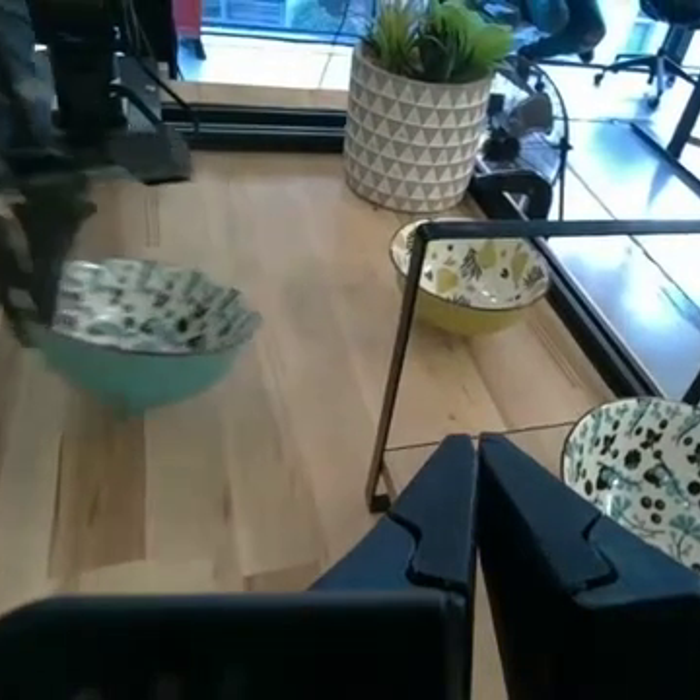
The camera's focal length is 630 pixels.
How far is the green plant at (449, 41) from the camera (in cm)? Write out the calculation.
True size ≈ 13.3 cm
Edge pixels: (364, 41), (510, 41)
Apparent size = 510 - 364 = 146 px
Distance = focal length * true size / apparent size = 630 * 13.3 / 146 = 57.4 cm
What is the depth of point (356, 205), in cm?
61.3
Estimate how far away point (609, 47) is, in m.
3.52
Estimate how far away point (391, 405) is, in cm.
29.9
